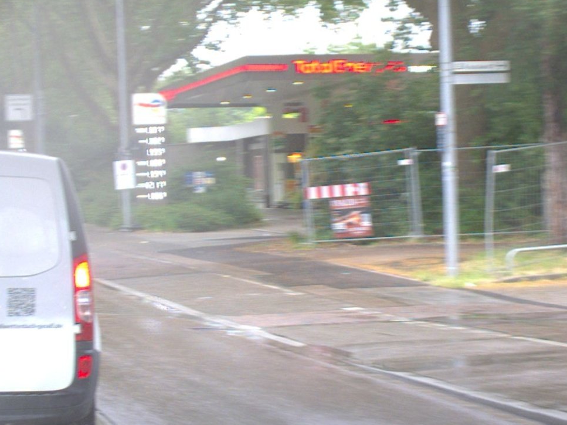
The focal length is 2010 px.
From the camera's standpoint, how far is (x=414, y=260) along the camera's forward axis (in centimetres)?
3653

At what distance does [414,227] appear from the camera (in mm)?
43255

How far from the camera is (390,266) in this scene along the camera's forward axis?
35700 mm

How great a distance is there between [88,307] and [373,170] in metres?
33.4

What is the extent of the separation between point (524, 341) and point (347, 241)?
23.5 metres

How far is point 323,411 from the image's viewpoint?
48.3 feet

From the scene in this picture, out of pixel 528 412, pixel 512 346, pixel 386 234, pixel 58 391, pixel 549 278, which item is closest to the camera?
pixel 58 391

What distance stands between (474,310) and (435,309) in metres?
0.52

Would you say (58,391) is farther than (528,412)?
No

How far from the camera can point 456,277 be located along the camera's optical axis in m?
31.5

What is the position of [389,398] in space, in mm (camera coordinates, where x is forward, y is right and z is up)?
(15476, 812, -1420)

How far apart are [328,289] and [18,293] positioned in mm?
20269

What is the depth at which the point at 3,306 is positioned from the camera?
1034 centimetres

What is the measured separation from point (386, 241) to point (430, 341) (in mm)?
21578

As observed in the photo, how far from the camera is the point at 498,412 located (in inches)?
584

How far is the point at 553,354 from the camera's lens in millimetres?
18894

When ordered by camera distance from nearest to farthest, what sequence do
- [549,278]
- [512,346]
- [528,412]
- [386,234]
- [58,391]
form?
[58,391], [528,412], [512,346], [549,278], [386,234]

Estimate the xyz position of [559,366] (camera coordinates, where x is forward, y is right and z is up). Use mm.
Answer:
(17283, 2357, -1310)

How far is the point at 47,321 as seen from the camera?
409 inches

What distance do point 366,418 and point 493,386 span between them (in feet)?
8.44

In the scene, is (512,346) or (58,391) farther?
(512,346)

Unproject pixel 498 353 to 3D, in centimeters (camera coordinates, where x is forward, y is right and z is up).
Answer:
(1933, 206, -135)

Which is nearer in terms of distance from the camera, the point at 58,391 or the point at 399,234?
the point at 58,391
